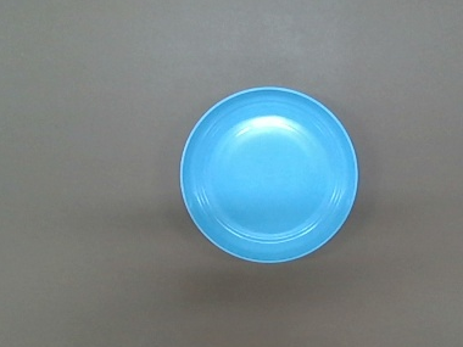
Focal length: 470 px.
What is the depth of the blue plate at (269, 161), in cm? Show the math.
Physical span ≈ 19.8 cm
Edges: (180, 175), (357, 175)
Apparent span = 357 - 180 = 177 px
Depth = focal length × physical span / apparent span = 470 × 19.8 / 177 = 52.6 cm
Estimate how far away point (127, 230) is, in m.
0.561
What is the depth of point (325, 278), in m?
0.576
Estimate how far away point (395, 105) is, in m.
0.541
